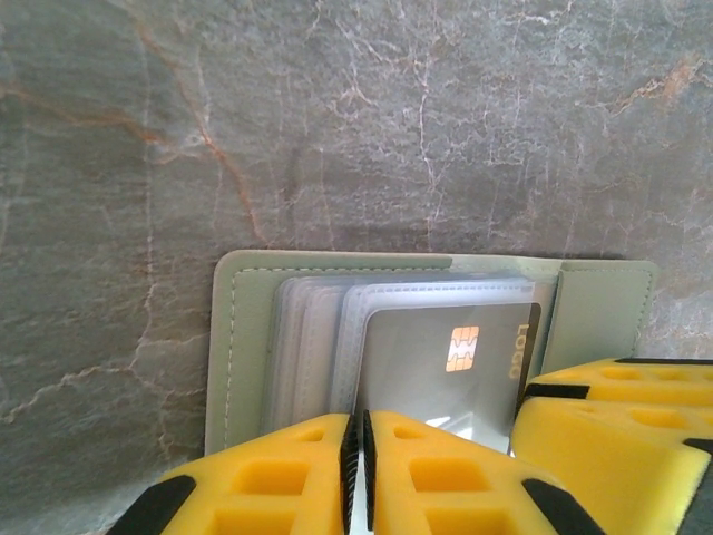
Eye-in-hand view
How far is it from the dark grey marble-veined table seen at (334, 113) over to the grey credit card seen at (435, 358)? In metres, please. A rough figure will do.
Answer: About 0.06m
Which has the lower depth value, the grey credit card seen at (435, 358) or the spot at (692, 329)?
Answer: The grey credit card seen at (435, 358)
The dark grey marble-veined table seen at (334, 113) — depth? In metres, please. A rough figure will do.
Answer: About 0.09m
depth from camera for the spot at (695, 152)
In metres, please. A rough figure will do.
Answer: About 0.16m
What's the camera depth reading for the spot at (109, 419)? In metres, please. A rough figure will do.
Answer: About 0.08m
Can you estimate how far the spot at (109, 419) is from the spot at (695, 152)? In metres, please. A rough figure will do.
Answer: About 0.21m
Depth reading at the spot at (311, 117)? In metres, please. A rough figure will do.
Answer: About 0.08m
